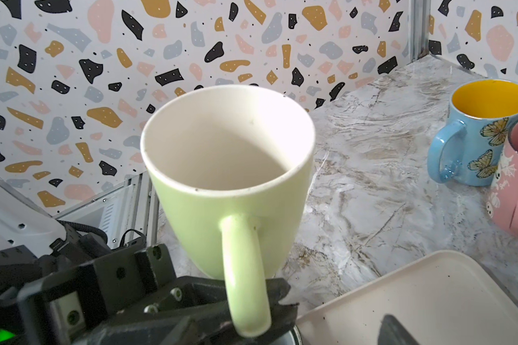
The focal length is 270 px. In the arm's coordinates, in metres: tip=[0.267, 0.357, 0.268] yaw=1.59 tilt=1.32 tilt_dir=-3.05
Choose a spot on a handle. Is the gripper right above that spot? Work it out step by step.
Handle: pixel (244, 270)
Going straight down, the gripper lands: below the picture
Gap right in the picture ~ -0.011 m
Gap up in the picture ~ 0.014 m
Picture right, in the arm's axes = (cos(yaw), sin(yaw)) = (cos(1.59), sin(1.59)) = (-0.019, 1.000)
Picture up, in the arm's axes = (-sin(yaw), cos(yaw)) = (-1.000, -0.019)
Move = gap right * picture right + gap up * picture up = -0.011 * (-0.019, 1.000) + 0.014 * (-1.000, -0.019) = (-0.014, -0.011) m
Goal = tip + move = (0.267, 0.357) + (-0.014, -0.011) = (0.253, 0.346) m
Length of the move = sqrt((-0.014)**2 + (-0.011)**2) = 0.018 m
Lined up (within 0.02 m)? 0.018 < 0.02, so yes
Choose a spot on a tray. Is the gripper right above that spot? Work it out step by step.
Tray: pixel (451, 313)
Going straight down, the gripper lands: below the picture
Gap right in the picture ~ 0.120 m
Gap up in the picture ~ 0.090 m
Picture right, in the arm's axes = (cos(yaw), sin(yaw)) = (cos(1.59), sin(1.59)) = (-0.019, 1.000)
Picture up, in the arm's axes = (-sin(yaw), cos(yaw)) = (-1.000, -0.019)
Move = gap right * picture right + gap up * picture up = 0.120 * (-0.019, 1.000) + 0.090 * (-1.000, -0.019) = (-0.092, 0.118) m
Goal = tip + move = (0.267, 0.357) + (-0.092, 0.118) = (0.175, 0.475) m
Length of the move = sqrt((-0.092)**2 + 0.118**2) = 0.150 m
Lined up (within 0.02 m)? 0.150 >= 0.02, so no
